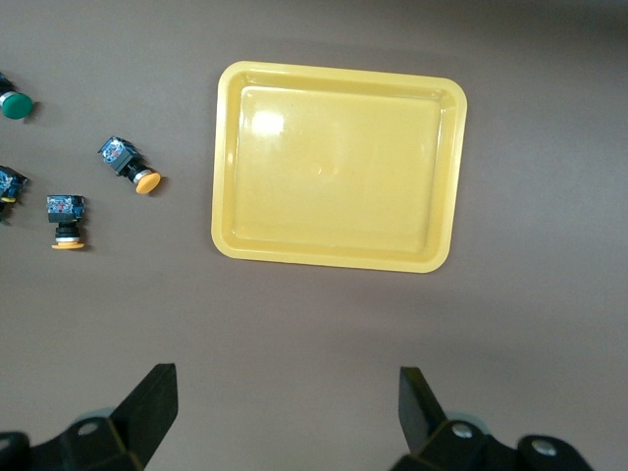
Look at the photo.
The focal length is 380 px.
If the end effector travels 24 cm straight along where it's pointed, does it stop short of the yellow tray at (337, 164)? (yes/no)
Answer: yes
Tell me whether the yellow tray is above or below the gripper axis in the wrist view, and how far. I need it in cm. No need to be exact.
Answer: Looks like 12 cm up.
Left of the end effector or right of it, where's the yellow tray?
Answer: That's right.
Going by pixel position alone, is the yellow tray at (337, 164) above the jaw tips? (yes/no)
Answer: Yes.
